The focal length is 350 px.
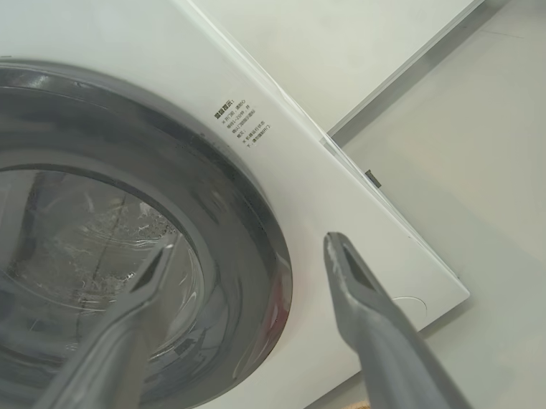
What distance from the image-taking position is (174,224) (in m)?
0.39

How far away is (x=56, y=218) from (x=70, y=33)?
19.9cm

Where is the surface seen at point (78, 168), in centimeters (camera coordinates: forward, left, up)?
(33.9, 18.7, 3.5)

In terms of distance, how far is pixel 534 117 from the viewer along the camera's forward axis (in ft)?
2.23

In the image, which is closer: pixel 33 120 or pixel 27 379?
pixel 33 120

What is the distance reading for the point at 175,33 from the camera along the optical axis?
30.7cm

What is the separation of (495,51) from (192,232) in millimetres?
908

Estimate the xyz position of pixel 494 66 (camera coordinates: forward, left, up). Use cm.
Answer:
(86.2, -52.7, 32.8)

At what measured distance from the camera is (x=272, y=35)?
3.005ft

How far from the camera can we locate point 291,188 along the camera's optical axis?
0.39m

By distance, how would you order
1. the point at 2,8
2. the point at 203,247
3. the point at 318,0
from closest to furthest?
the point at 2,8 → the point at 203,247 → the point at 318,0

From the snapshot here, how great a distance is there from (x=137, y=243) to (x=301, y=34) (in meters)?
0.73

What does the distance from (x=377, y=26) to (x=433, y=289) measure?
28.05 inches

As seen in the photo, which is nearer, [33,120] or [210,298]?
[33,120]

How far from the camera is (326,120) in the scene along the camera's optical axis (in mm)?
1049

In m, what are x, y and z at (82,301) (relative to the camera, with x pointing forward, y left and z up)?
(0.462, 0.258, -0.132)

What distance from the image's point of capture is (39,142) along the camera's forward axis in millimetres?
315

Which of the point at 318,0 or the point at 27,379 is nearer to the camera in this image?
the point at 27,379

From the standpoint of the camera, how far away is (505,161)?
672 millimetres

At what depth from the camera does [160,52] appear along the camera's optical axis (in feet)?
1.02

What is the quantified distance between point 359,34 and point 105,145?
811 mm

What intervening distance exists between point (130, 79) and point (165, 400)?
17.04 inches

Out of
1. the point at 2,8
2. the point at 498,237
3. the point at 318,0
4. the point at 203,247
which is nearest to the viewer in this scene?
the point at 2,8
